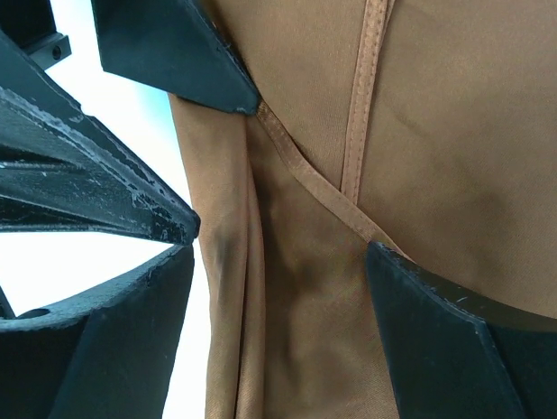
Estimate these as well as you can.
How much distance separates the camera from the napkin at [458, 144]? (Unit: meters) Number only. 0.143
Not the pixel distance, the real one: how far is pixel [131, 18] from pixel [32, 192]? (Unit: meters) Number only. 0.095
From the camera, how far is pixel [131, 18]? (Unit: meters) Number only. 0.158
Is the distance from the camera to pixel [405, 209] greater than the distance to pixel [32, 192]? yes
